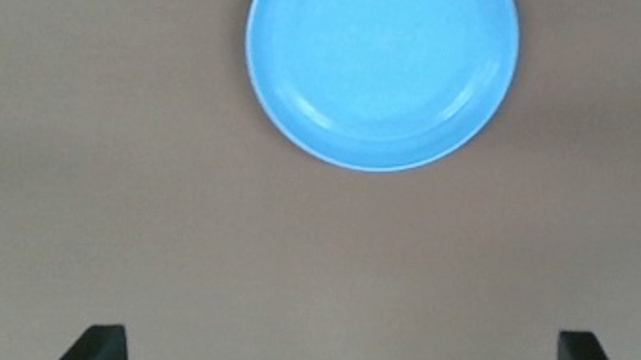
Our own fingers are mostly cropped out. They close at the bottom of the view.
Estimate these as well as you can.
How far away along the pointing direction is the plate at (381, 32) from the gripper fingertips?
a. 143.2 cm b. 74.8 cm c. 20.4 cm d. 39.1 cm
d. 39.1 cm
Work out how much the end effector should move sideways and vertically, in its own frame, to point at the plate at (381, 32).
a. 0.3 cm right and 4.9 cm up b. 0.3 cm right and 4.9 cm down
a. 0.3 cm right and 4.9 cm up
